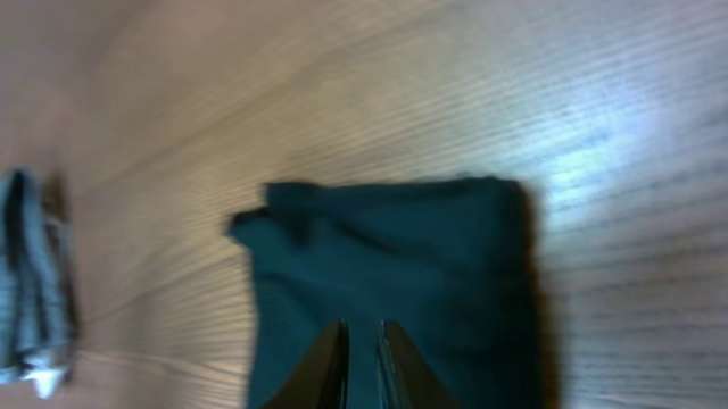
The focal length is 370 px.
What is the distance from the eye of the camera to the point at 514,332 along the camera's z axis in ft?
0.585

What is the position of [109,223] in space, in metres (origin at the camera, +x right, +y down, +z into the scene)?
(-0.304, 0.025, 0.443)

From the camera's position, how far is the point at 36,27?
393 mm

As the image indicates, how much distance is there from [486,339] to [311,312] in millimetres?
115

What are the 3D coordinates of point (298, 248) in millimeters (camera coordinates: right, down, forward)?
(-40, 29, 238)

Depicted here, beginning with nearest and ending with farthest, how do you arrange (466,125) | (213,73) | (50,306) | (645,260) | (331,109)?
(645,260) < (466,125) < (331,109) < (213,73) < (50,306)

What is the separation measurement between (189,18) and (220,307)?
0.268m

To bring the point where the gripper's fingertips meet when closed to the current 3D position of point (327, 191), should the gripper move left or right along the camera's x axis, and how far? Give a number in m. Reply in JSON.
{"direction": "left", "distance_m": 0.023}

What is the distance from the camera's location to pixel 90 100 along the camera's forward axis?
46.6cm

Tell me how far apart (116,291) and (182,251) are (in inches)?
6.13

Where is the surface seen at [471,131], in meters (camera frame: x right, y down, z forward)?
(0.060, -0.039, 0.199)

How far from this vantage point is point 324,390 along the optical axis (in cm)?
6.1

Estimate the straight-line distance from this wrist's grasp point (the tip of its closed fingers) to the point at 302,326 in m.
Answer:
0.168

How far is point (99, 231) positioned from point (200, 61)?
276 mm

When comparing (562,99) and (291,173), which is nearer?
(562,99)

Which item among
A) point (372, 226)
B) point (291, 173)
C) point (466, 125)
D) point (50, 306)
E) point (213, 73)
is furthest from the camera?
point (50, 306)

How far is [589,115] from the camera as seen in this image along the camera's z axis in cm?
16.8

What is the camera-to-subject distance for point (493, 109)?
19.2 cm

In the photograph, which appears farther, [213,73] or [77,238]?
[77,238]

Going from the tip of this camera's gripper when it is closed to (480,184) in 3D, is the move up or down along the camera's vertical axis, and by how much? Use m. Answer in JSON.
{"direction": "up", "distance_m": 0.044}

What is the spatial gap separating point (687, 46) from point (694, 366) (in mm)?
131

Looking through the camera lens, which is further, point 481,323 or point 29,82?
point 29,82

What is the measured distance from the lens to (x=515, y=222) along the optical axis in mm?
181

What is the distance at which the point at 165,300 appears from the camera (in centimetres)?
37.6

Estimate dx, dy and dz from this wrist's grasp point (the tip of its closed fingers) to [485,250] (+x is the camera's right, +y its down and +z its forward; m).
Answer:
(0.062, -0.011, 0.088)

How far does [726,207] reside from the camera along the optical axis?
144mm

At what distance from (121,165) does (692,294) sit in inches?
19.82
